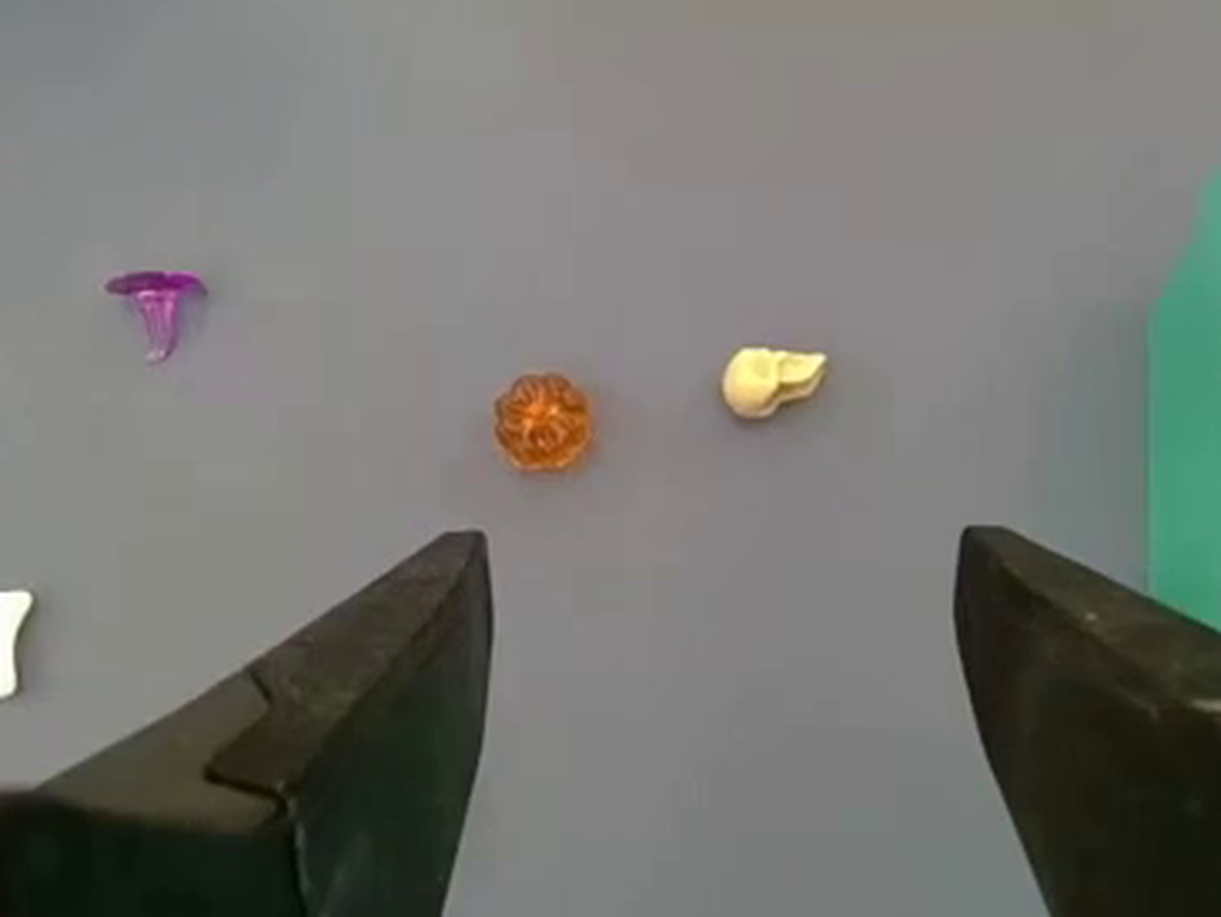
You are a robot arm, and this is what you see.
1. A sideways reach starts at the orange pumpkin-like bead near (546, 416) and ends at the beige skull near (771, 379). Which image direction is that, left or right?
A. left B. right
B
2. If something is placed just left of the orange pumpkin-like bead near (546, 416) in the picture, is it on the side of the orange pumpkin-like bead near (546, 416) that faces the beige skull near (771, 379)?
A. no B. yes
A
